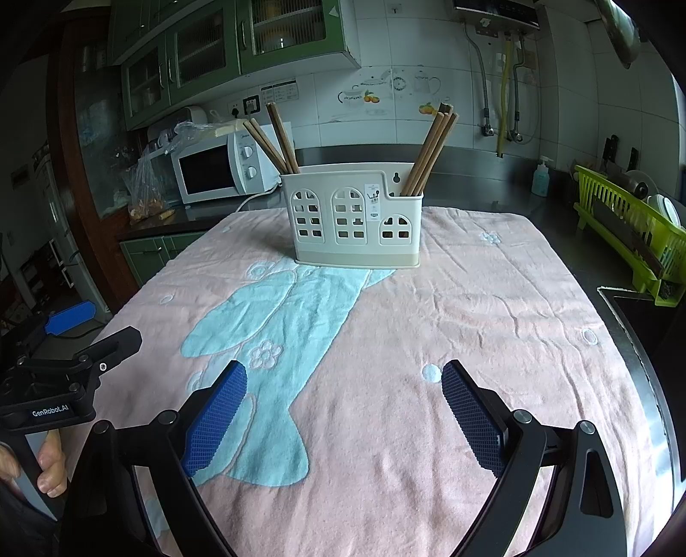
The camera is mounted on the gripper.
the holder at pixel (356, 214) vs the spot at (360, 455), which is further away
The holder at pixel (356, 214).
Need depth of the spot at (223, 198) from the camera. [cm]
Approximately 91.8 centimeters.
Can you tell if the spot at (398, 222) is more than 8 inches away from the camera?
Yes.
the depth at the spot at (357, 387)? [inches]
Approximately 9.0 inches.
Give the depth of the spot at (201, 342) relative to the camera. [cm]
Approximately 28.7 centimeters.
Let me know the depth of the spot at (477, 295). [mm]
Approximately 307 millimeters.
